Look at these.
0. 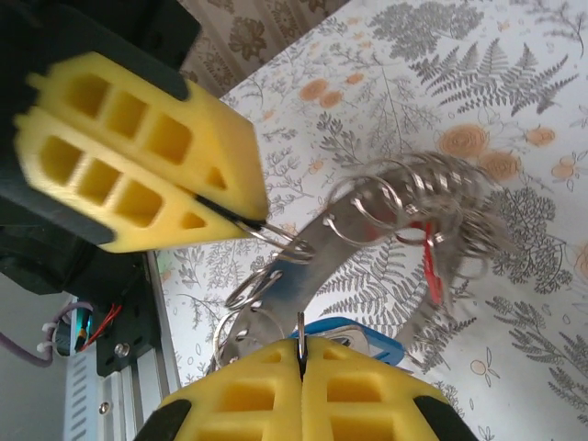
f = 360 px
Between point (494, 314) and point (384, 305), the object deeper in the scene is point (384, 305).
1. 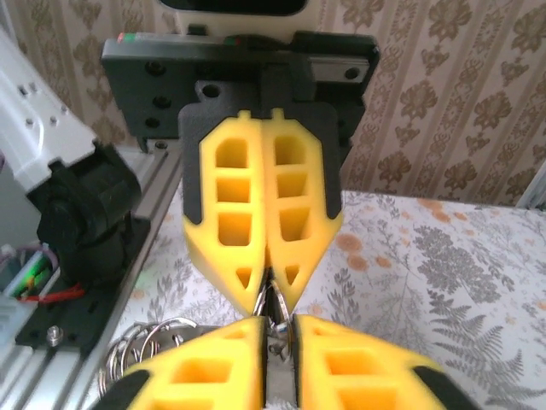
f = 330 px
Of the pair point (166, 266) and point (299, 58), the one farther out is point (166, 266).
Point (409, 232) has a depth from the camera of 52.6 centimeters.
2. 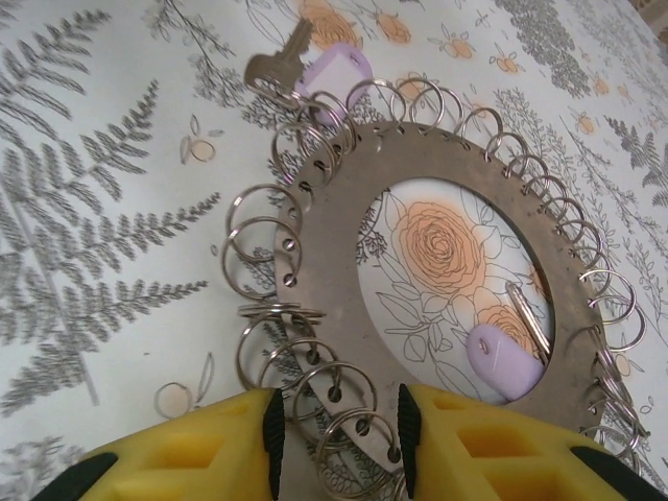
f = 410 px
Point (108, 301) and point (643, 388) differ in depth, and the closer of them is point (108, 301).
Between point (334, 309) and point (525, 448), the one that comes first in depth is point (525, 448).
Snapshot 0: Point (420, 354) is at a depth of 23.5 centimeters.
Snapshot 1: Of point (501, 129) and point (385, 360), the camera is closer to point (385, 360).
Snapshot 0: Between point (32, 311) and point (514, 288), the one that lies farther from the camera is point (32, 311).
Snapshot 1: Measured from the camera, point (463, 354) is 35.8 centimeters away.
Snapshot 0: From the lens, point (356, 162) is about 35.7 centimeters away.
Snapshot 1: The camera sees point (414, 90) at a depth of 58.7 centimeters.
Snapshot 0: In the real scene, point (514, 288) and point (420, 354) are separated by 7.5 centimeters, point to point.
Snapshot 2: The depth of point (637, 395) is 16.9 centimeters.
